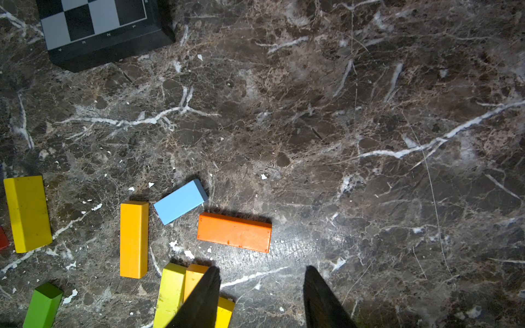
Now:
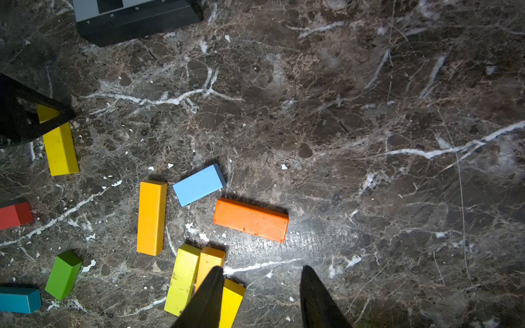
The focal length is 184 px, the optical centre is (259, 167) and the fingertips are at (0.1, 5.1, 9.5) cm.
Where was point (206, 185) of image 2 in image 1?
[188, 201]
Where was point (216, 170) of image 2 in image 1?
[197, 185]
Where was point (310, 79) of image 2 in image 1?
[281, 91]
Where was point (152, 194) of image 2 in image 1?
[133, 214]
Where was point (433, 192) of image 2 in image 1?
[406, 189]
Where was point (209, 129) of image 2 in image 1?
[188, 146]
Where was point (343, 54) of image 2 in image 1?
[311, 66]
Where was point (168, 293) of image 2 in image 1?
[156, 316]
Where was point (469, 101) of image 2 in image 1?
[428, 102]
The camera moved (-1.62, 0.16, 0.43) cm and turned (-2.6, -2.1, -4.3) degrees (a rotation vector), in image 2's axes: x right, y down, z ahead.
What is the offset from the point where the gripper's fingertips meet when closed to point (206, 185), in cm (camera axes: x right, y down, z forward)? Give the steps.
Match in image 1: (188, 201)
Lens distortion: small
Corrected for the turn = (188, 201) rotated by (2.6, 2.1, 4.3) degrees = (194, 187)
Parallax in x = 194 - 206 = -12 px
Pixels from centre = 194 - 259 = -65 px
Depth = (focal length * move right - pixels from centre * move ahead) / parallax = (184 * (-1.62) - (-65) * 0.43) / (-12) = (-298.08 - (-27.95)) / (-12) = -270.13 / (-12) = 22.5 cm
Right of the camera = (x - centre x) * depth / focal length = (206 - 259) * 22.5 / 184 = -6.5 cm
Down from the camera = (y - centre y) * depth / focal length = (185 - 167) * 22.5 / 184 = 2.2 cm
Offset = (right, down, depth) - fingertips = (-6.5, 2.2, 22.5) - (0.1, 5.1, 9.5) = (-6.6, -2.9, 13.0) cm
Between the fingers? no
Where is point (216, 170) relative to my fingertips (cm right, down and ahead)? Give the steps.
Match in image 1: (197, 185)
Lens distortion: small
Corrected for the turn = (197, 185) rotated by (2.6, 2.1, 4.3) degrees = (204, 172)
Parallax in x = 204 - 216 = -12 px
Pixels from centre = 204 - 259 = -55 px
Depth = (focal length * move right - pixels from centre * move ahead) / parallax = (184 * (-1.62) - (-55) * 0.43) / (-12) = (-298.08 - (-23.65)) / (-12) = -274.43 / (-12) = 22.9 cm
Right of the camera = (x - centre x) * depth / focal length = (216 - 259) * 22.9 / 184 = -5.4 cm
Down from the camera = (y - centre y) * depth / focal length = (170 - 167) * 22.9 / 184 = 0.4 cm
Offset = (right, down, depth) - fingertips = (-5.4, 0.4, 22.9) - (0.1, 5.1, 9.5) = (-5.5, -4.7, 13.4) cm
Between the fingers? no
